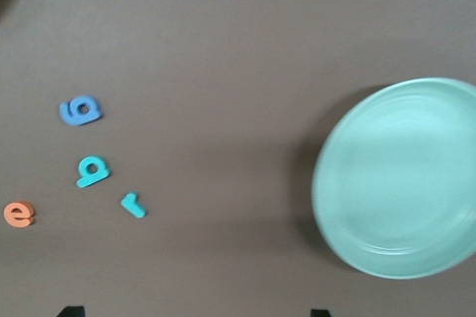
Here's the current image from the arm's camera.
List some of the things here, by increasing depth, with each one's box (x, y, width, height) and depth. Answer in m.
blue letter: [59, 95, 43, 31], 0.353 m
blue letter: [77, 156, 33, 32], 0.363 m
orange letter: [4, 201, 30, 26], 0.368 m
blue letter: [121, 192, 26, 27], 0.372 m

